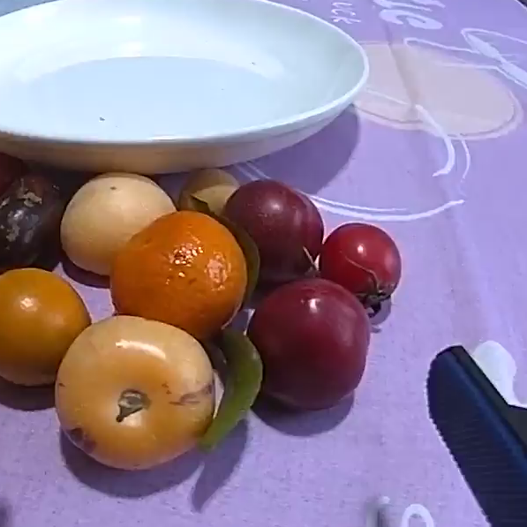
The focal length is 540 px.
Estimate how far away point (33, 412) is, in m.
0.164
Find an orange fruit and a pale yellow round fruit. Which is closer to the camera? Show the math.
Orange fruit: pixel (178, 272), depth: about 16.4 cm
Pale yellow round fruit: pixel (110, 207), depth: about 20.4 cm
Compare the depths: 16.4 < 20.4
Closer: orange fruit
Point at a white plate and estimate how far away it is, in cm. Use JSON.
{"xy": [120, 80], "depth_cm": 33.8}
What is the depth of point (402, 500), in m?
0.138
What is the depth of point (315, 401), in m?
0.154
